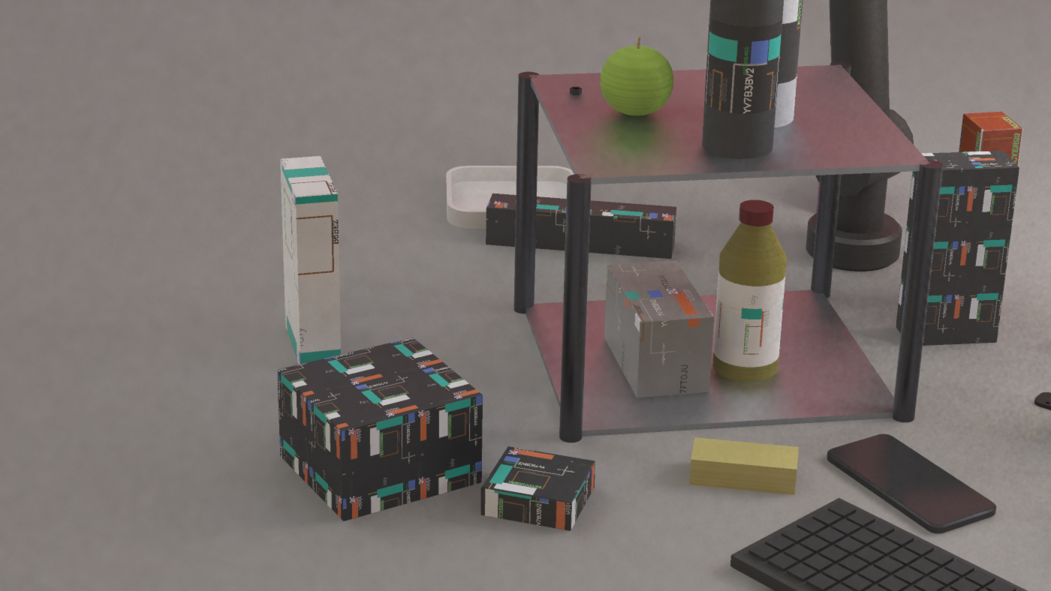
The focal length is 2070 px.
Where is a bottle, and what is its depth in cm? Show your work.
Position in the image: (750, 298)
Endpoints: (743, 381), (757, 199)
Size in the image = √((757 − 743)² + (381 − 199)²) = 183 px
Physical size ≈ 16.7 cm
Distance = focal length × physical size ÷ size in the image = 2070 × 16.7 ÷ 183 = 188.9 cm
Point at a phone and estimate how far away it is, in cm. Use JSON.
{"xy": [911, 483], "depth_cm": 170.2}
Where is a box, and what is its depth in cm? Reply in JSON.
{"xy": [658, 328], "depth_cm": 180.7}
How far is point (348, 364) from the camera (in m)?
1.711
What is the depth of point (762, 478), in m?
1.696
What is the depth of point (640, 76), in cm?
177.7
